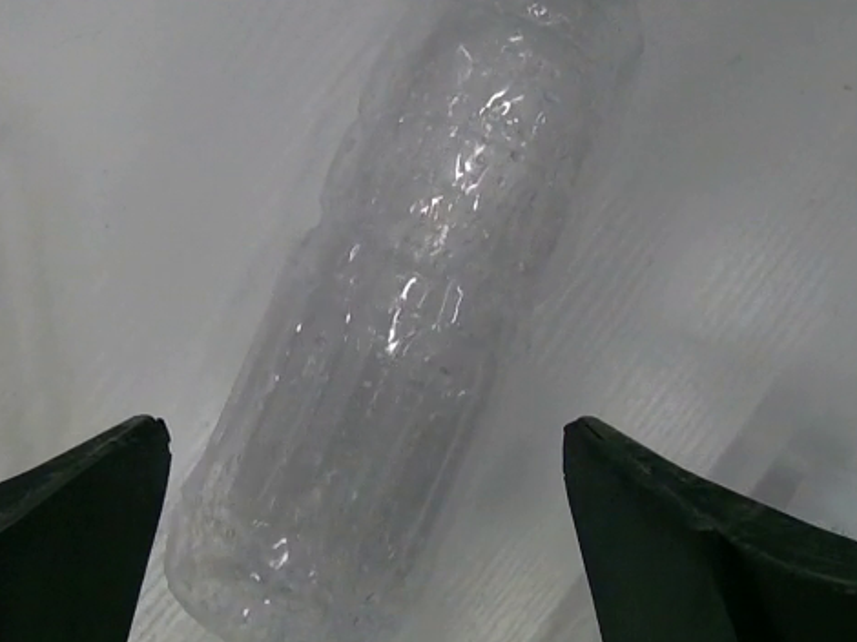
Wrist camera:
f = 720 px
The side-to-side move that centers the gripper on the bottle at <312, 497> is 1.7 cm to the left.
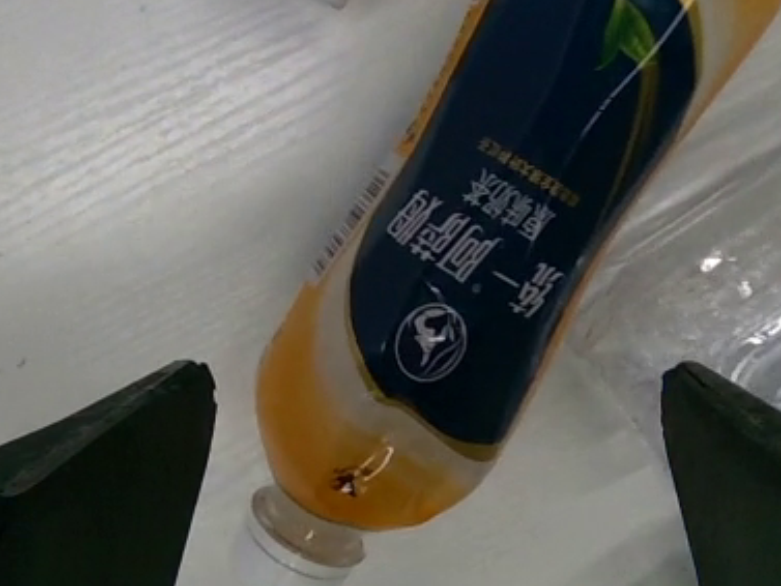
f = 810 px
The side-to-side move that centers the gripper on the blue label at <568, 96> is 2.6 cm to the right.
